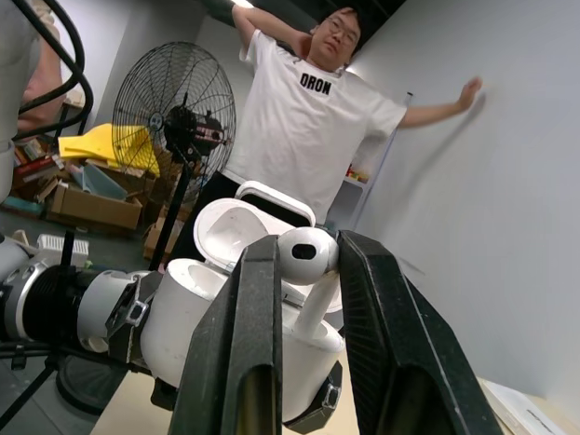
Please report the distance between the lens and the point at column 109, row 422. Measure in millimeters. about 271 mm
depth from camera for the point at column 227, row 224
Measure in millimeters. about 166 mm
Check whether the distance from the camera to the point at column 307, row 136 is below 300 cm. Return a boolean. true
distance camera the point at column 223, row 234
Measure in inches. about 6.5 in
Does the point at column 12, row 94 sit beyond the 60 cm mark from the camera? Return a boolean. false
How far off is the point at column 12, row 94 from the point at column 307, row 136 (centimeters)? about 96.0 cm
